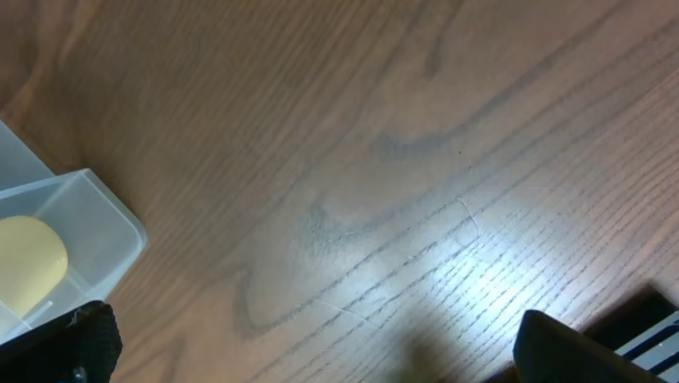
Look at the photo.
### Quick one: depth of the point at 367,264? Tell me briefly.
Along the camera's viewing axis, the point at 367,264 is 11.3 inches out.

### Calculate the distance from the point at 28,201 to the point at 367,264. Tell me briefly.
As the crow flies, the point at 28,201 to the point at 367,264 is 9.6 inches.

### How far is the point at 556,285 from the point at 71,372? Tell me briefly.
Between the point at 556,285 and the point at 71,372, the distance is 11.3 inches.

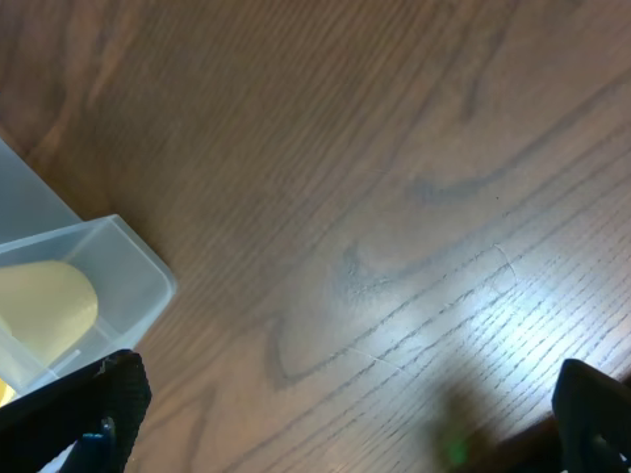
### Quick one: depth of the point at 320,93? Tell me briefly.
Along the camera's viewing axis, the point at 320,93 is 9.7 inches out.

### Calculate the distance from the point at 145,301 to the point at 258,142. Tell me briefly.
As the crow flies, the point at 145,301 to the point at 258,142 is 5.6 inches.

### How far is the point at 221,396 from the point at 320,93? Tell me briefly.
Between the point at 221,396 and the point at 320,93, the distance is 9.1 inches.

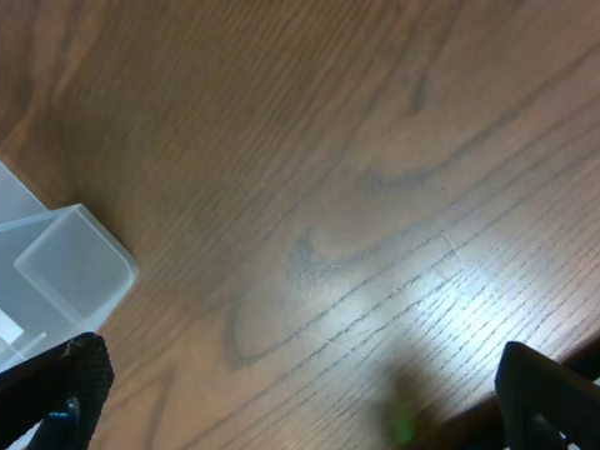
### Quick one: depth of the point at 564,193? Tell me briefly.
Along the camera's viewing axis, the point at 564,193 is 9.7 inches out.

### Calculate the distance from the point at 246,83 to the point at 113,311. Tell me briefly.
As the crow flies, the point at 246,83 to the point at 113,311 is 7.9 inches.

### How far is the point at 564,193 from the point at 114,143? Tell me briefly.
Between the point at 564,193 and the point at 114,143, the distance is 11.3 inches.

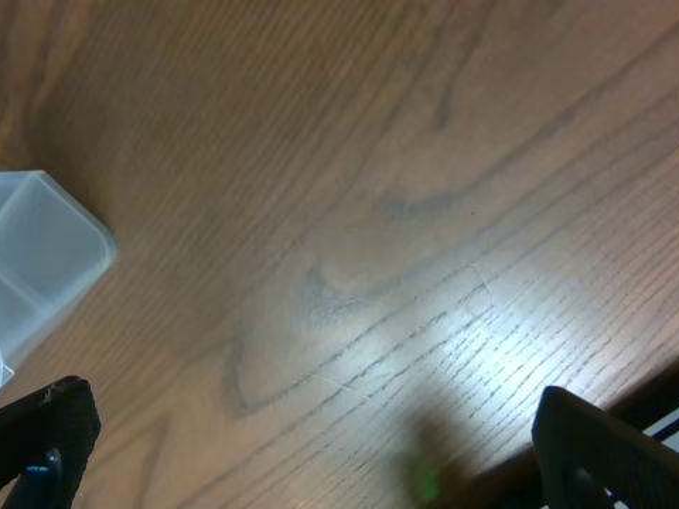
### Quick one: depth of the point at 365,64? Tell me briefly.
Along the camera's viewing axis, the point at 365,64 is 9.3 inches out.

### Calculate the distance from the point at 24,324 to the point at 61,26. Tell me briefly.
As the crow flies, the point at 24,324 to the point at 61,26 is 7.5 inches.

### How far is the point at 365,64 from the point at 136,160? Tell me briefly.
Between the point at 365,64 and the point at 136,160, the distance is 5.5 inches.

